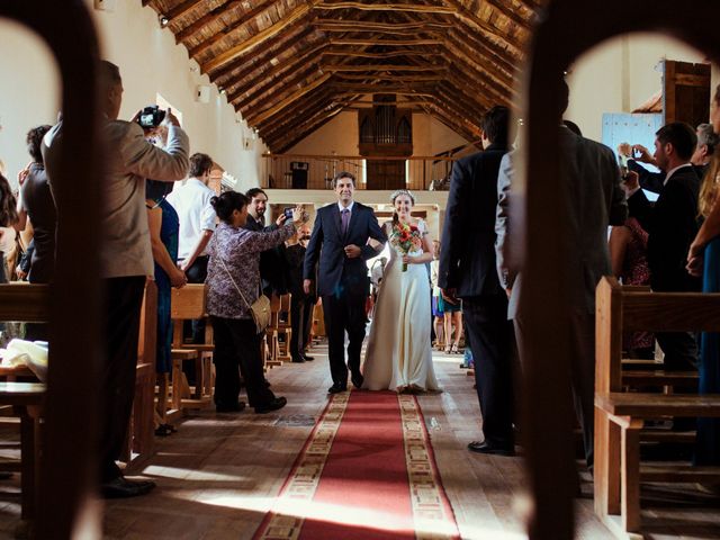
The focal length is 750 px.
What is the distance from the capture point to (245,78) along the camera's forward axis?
14.5 m

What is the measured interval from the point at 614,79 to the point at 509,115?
6764 millimetres

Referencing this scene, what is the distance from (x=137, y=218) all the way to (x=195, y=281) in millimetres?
2749

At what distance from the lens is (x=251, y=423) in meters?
4.09

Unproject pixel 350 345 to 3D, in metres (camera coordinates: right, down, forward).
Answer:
(-0.07, 0.57, 5.64)

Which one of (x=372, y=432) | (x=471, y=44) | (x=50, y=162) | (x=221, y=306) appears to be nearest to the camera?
(x=50, y=162)

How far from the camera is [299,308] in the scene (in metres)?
8.66

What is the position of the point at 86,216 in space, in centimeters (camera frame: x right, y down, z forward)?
(-19, -4, 51)

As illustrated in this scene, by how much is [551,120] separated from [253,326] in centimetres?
410

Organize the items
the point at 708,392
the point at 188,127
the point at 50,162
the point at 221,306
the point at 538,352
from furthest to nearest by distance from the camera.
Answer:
the point at 188,127 > the point at 221,306 > the point at 708,392 > the point at 50,162 > the point at 538,352

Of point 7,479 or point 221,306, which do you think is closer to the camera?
point 7,479

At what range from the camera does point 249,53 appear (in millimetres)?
13164

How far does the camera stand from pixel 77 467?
0.50m

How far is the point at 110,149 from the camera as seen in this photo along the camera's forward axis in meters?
2.33

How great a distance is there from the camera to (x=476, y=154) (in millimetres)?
3463

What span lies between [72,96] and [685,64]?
6206 mm

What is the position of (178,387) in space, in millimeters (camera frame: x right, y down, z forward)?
(-1030, 666, 4254)

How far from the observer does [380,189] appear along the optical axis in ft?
78.9

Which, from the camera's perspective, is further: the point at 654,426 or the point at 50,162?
the point at 654,426

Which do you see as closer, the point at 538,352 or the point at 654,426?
the point at 538,352

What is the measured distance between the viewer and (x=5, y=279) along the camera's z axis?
3512 millimetres

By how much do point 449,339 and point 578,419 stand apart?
7513 mm

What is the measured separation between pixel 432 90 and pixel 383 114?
3001 mm
